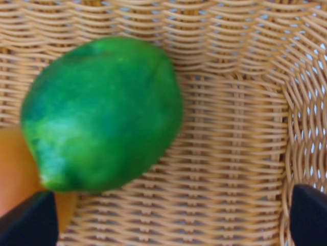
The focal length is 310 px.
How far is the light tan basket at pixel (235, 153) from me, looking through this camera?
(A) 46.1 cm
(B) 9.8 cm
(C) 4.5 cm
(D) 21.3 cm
(D)
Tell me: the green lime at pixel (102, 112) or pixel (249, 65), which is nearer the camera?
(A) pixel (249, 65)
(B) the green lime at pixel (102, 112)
(B)
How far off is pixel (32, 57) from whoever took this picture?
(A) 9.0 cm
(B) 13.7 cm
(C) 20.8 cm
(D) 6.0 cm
(C)
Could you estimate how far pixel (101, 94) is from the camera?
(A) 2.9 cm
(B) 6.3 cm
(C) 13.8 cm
(C)
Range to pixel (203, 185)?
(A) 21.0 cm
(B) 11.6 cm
(A)
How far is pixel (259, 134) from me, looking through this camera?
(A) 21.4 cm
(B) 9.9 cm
(A)
